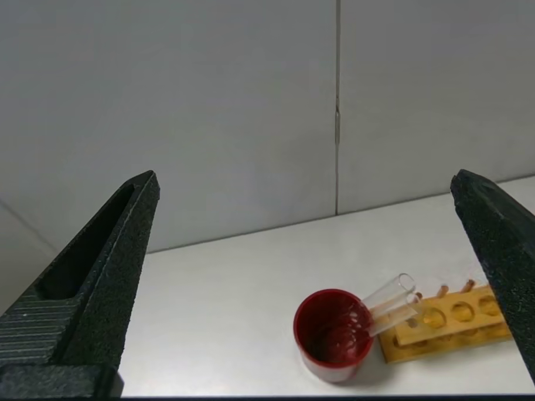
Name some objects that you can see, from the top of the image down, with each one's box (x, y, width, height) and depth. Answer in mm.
clear test tube: [362, 273, 60, 63]; 449 mm
red cup: [294, 289, 79, 93]; 455 mm

